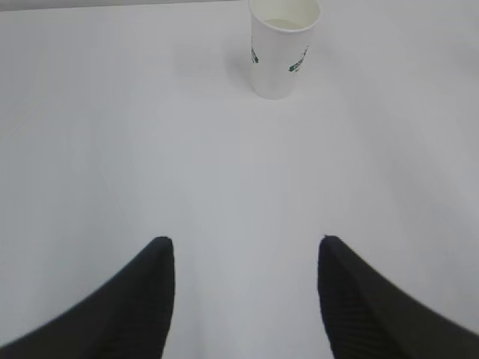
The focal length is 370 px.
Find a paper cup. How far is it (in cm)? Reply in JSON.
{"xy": [298, 20], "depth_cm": 46.9}
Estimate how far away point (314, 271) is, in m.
0.364
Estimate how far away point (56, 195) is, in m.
0.397
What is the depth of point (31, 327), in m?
0.322
